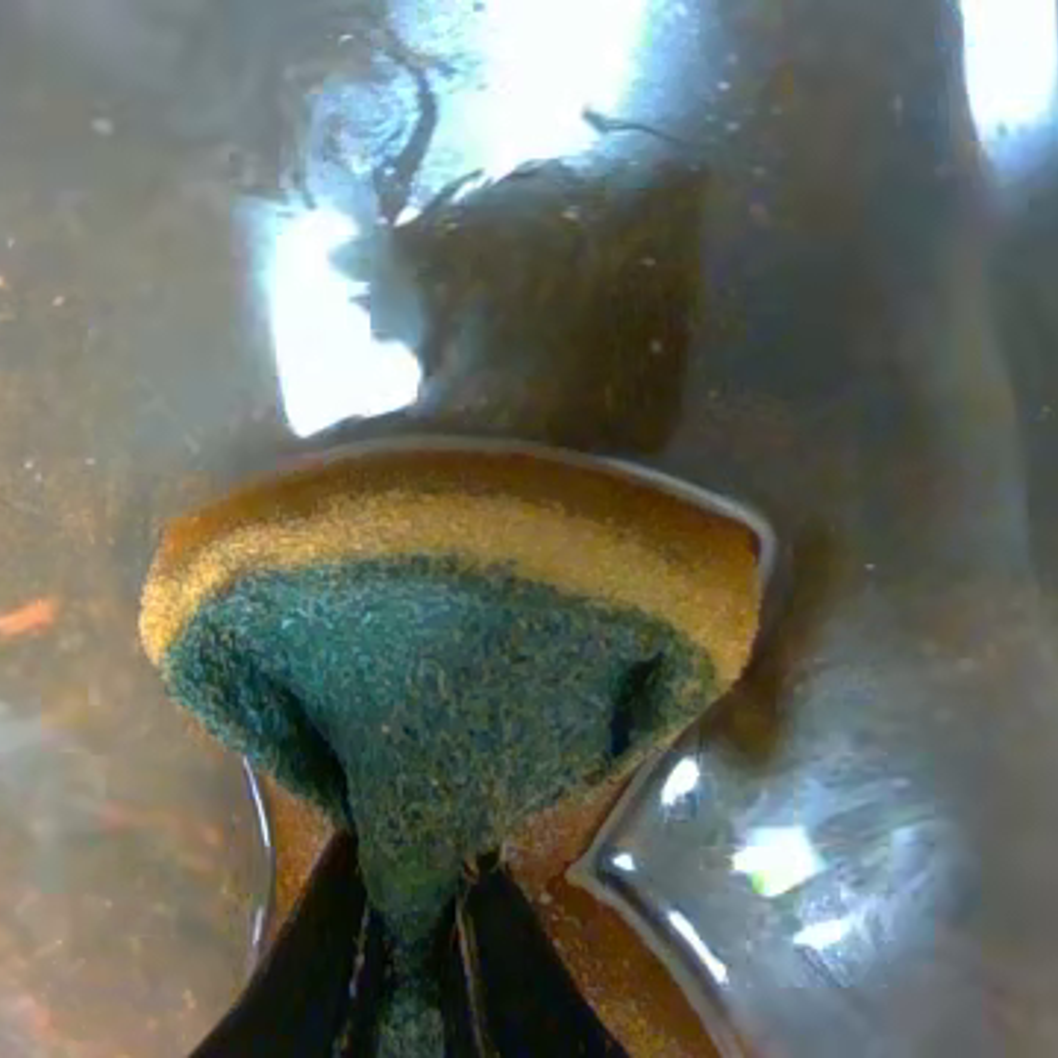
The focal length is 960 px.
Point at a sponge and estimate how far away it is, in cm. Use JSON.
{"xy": [454, 618], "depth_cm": 8.0}
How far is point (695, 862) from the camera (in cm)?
9.6
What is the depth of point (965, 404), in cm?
8.5
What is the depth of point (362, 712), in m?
0.082
